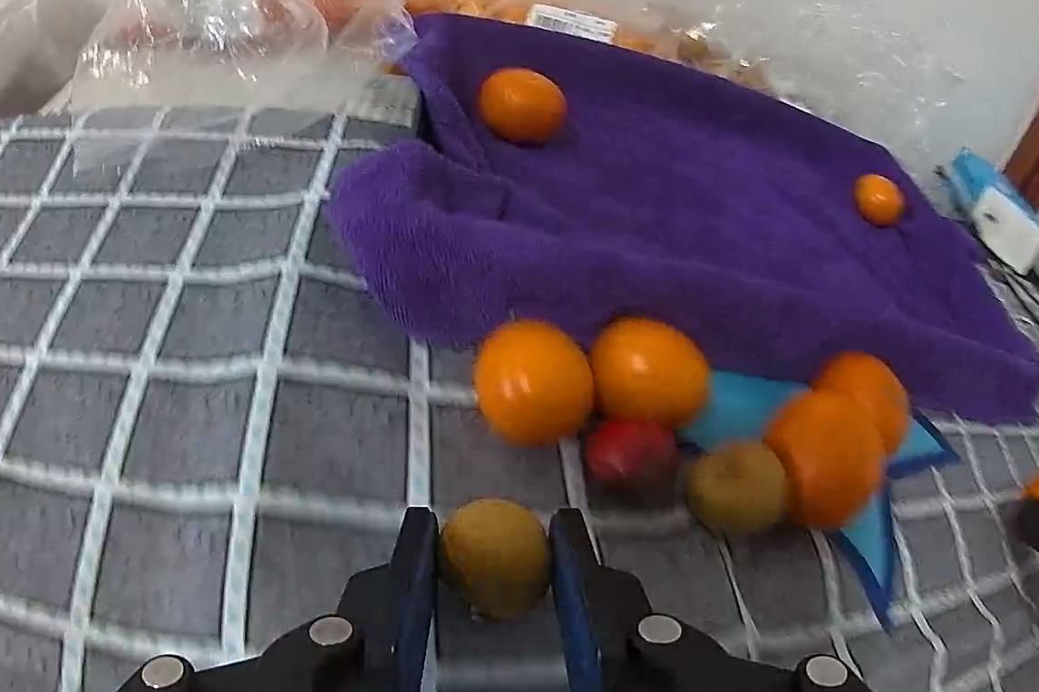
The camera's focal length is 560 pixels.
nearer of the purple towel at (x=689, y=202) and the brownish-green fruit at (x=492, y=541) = brownish-green fruit
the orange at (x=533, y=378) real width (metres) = 0.030
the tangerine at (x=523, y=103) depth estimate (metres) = 0.220
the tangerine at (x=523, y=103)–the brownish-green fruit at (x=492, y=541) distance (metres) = 0.190
